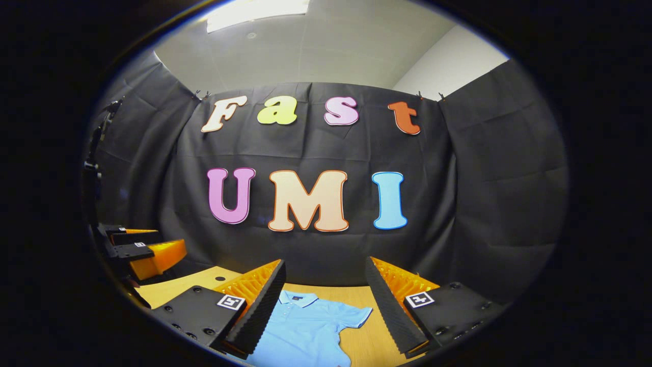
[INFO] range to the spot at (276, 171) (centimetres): 74.3
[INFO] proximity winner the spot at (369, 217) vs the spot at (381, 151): spot at (369, 217)
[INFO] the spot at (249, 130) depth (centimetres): 77.2
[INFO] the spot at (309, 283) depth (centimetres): 66.3
